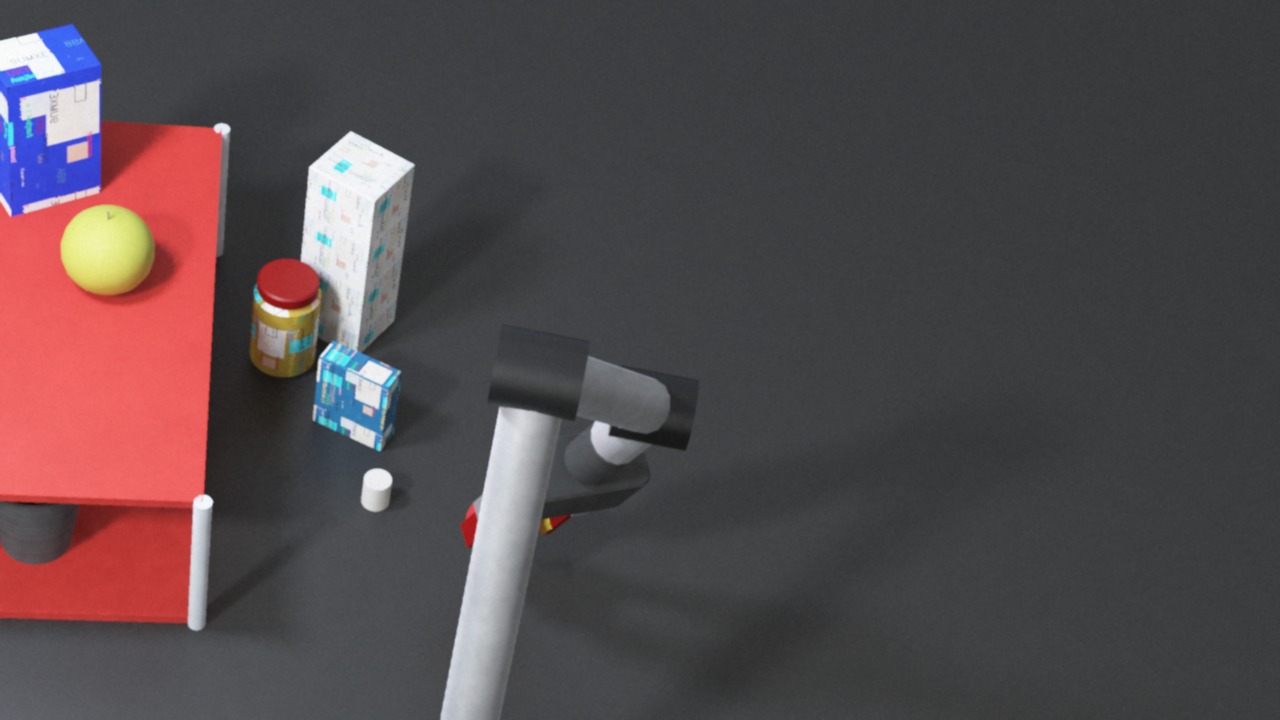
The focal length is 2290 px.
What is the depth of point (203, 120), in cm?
253.9
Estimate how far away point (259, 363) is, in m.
2.280
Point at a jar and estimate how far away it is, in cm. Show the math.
Pixel: (285, 318)
Edge pixels: (281, 376), (289, 259)
Size in the image = √((289 - 281)² + (376 - 259)²) = 117 px
Actual size ≈ 12.1 cm
Distance = focal length · actual size / size in the image = 2290 · 12.1 / 117 = 236.8 cm
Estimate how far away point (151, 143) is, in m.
2.247
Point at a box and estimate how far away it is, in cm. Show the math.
Pixel: (48, 120)
Edge pixels: (50, 30), (50, 205)
Size in the image = 205 - 30 = 175 px
Actual size ≈ 17.0 cm
Distance = focal length · actual size / size in the image = 2290 · 17.0 / 175 = 222.5 cm
